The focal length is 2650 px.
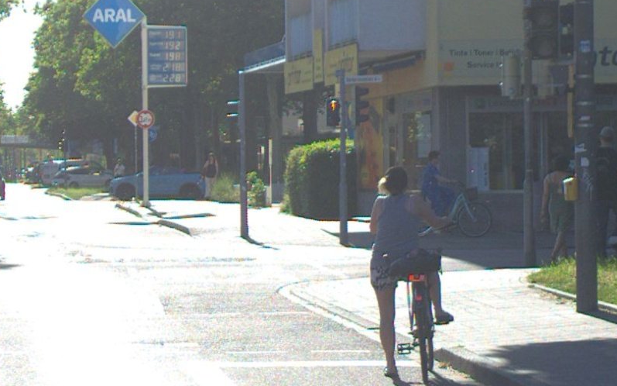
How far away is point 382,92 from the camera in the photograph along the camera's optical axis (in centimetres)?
5369

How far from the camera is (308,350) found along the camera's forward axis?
71.3 ft

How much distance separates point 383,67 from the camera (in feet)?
175

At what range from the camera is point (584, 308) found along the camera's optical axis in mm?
24798

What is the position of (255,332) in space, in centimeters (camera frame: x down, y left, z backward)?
(123, 47, -2344)

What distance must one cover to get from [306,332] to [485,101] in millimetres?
33103

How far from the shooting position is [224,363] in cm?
2025

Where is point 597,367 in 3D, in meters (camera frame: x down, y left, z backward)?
(1.20, -2.01, -18.55)

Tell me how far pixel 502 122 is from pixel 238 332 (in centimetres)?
4065

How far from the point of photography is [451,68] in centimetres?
5604

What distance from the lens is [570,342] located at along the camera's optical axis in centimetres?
2070

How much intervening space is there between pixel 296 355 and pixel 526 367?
2962 mm

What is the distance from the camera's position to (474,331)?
2305 centimetres

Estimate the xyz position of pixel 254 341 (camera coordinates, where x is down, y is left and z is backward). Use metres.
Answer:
(1.26, 0.46, -22.59)

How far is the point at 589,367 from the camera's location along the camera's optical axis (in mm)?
18712
